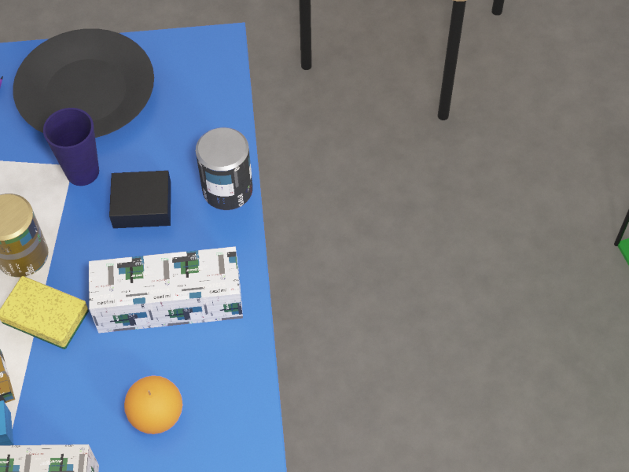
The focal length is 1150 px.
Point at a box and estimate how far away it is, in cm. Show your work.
Position in the image: (164, 289)
Edges: (89, 297), (239, 282)
Size in pixels = √((239 − 89)² + (297 − 282)²) = 151 px
Actual size ≈ 19.8 cm
Distance = focal length × actual size ÷ size in pixels = 1150 × 19.8 ÷ 151 = 150.8 cm
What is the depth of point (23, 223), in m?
1.530
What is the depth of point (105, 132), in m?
1.713
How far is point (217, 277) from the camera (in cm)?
152.7
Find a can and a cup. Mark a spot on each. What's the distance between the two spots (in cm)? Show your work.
Can: pixel (224, 168), depth ≈ 157.4 cm
Cup: pixel (70, 134), depth ≈ 166.4 cm
Gap in the image plane ≈ 23.7 cm
Depth gap = 166.4 − 157.4 = 9.0 cm
Distance = √(gap in the image plane² + depth gap²) = √(23.7² + 9.0²) = 25.4 cm
